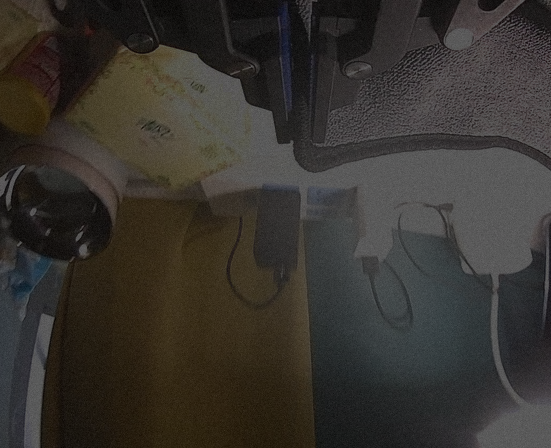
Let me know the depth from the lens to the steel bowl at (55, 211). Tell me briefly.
245 mm, roughly.
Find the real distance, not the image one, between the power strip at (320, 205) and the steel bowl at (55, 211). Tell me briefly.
257 mm
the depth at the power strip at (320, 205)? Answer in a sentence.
The depth is 326 mm.
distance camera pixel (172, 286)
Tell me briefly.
Roughly 297 mm.
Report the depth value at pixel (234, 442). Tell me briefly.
Approximately 247 mm.
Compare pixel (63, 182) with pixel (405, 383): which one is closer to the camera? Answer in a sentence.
I'd say pixel (63, 182).
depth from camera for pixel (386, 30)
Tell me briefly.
58 mm.
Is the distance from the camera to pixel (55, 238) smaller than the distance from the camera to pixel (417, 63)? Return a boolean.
False
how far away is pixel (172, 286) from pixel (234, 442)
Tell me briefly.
Around 158 mm.
